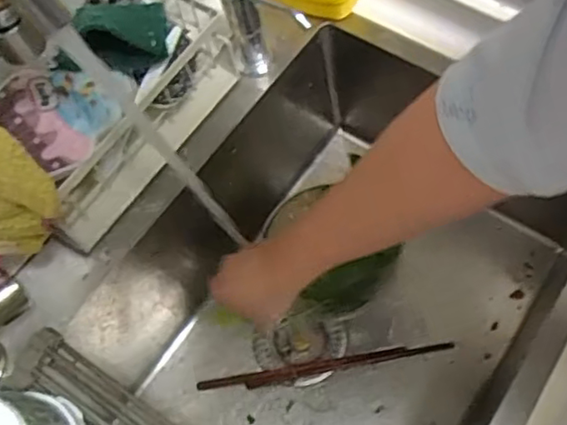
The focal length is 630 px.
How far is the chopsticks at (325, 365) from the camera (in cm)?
73.0
